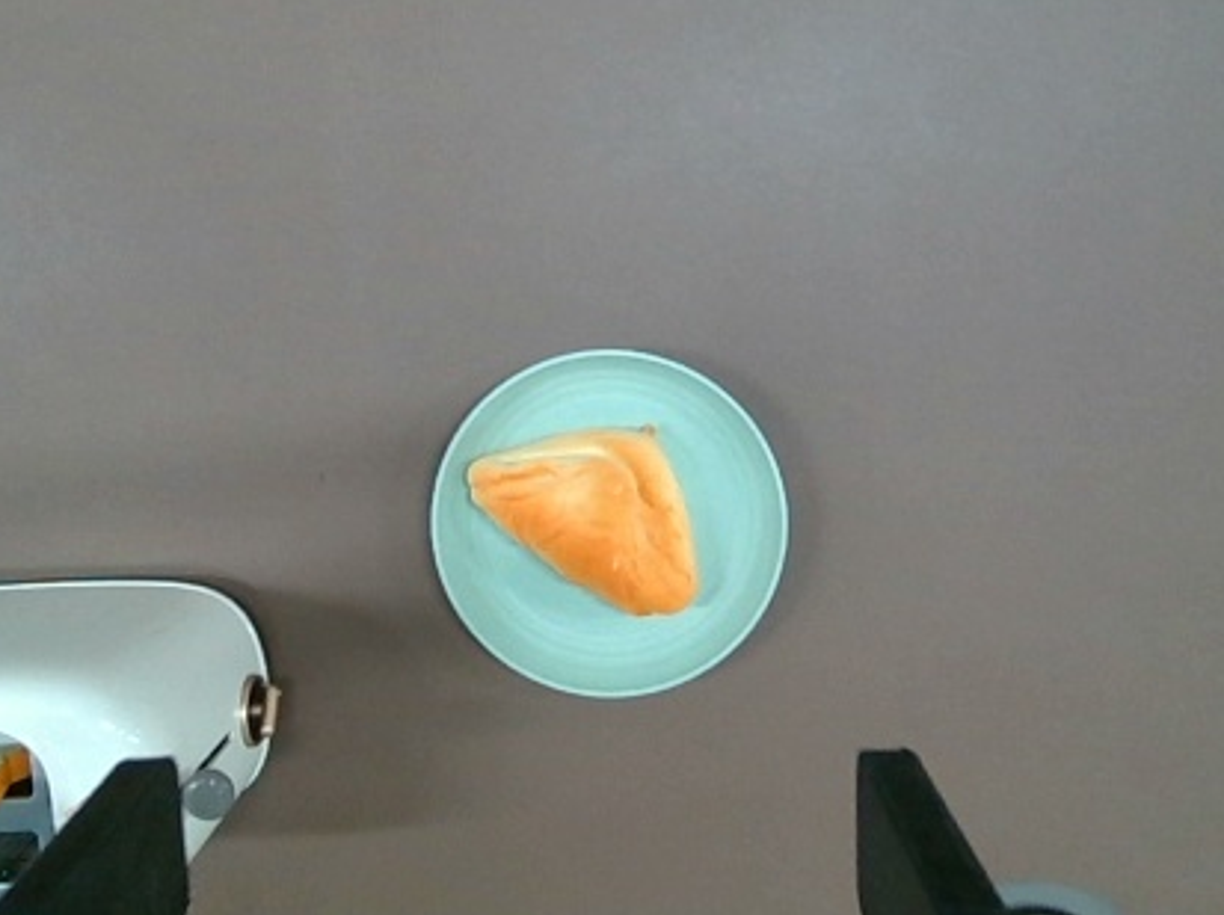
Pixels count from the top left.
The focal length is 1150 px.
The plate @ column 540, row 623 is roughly 20.2cm across.
